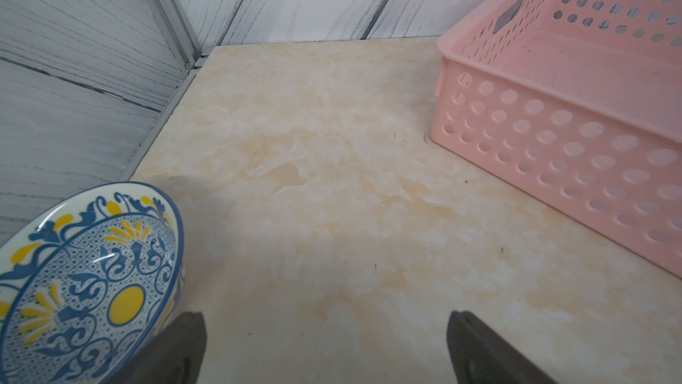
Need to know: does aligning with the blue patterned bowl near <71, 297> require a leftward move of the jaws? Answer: Yes
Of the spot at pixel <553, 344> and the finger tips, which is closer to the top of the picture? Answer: The finger tips
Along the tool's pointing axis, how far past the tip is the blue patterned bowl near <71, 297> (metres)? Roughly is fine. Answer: 0.05m
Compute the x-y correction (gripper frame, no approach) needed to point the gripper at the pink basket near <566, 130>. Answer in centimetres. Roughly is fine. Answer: 15cm right and 4cm up
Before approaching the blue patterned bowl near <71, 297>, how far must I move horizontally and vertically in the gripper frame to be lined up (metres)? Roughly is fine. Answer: 0.16m left and 0.06m down
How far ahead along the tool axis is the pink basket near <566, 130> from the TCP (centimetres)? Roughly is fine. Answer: 9cm
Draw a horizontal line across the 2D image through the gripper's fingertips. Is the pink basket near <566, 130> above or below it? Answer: Above
